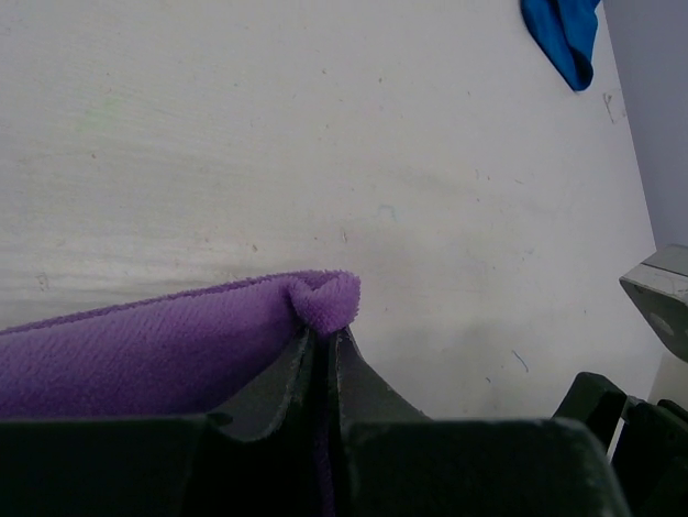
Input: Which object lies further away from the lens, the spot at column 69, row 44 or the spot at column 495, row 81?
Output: spot at column 495, row 81
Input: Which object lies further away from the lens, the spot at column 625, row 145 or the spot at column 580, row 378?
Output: spot at column 625, row 145
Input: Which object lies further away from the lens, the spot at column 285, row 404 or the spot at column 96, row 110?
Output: spot at column 96, row 110
